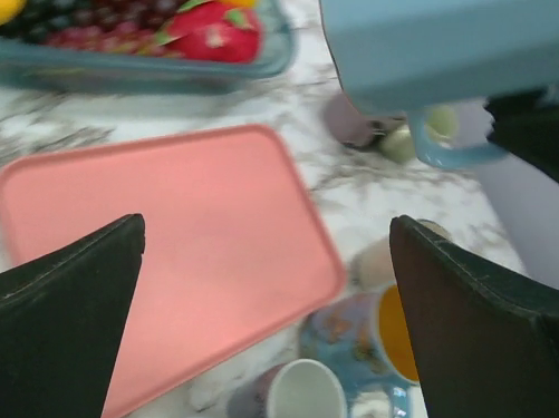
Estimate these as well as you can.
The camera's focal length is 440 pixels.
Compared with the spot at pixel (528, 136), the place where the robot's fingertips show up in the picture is lower.
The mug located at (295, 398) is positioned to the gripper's right.
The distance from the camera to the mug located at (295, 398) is 13.6 inches.
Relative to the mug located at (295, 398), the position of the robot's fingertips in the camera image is higher.
